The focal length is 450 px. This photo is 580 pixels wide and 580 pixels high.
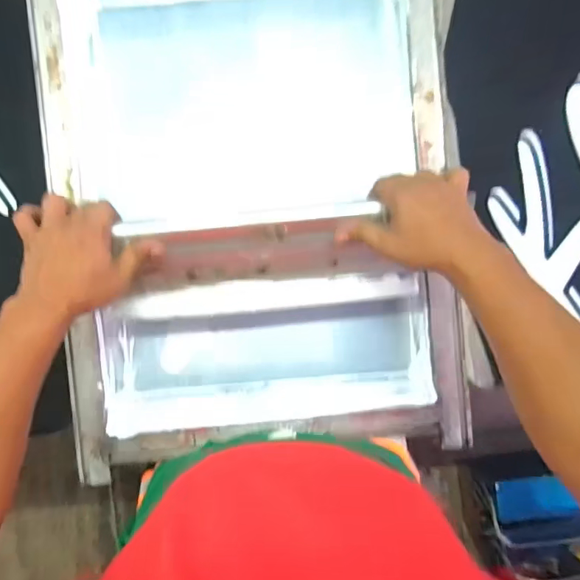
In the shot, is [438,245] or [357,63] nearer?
[438,245]

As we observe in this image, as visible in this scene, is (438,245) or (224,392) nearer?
(438,245)

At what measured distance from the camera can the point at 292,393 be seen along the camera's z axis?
0.579 metres

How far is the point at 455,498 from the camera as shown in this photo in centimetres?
145.9

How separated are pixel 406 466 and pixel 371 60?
0.496 meters

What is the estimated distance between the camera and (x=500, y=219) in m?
0.616

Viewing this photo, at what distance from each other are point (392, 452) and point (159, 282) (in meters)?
0.346

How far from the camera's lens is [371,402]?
59.5cm

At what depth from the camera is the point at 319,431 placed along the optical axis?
1.805ft

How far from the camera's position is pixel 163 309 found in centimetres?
51.5

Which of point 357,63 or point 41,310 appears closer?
point 41,310

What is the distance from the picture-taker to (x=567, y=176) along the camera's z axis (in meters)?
0.625

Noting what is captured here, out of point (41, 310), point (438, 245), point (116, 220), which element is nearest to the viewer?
point (41, 310)

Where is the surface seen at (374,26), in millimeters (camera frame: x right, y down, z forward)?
(97, -317, 594)

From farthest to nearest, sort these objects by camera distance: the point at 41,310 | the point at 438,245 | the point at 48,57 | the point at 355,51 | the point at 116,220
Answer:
the point at 355,51 > the point at 48,57 > the point at 116,220 > the point at 438,245 > the point at 41,310

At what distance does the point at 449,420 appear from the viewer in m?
0.573

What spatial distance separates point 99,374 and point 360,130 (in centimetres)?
44.5

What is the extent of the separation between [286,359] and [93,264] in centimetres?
27.2

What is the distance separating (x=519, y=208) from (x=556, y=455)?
351 mm

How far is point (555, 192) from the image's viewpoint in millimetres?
622

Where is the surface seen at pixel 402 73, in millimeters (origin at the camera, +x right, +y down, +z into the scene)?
(130, -257, 585)

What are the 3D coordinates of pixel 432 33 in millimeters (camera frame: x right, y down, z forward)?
(163, -301, 586)

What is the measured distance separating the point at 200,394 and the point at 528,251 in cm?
45.5
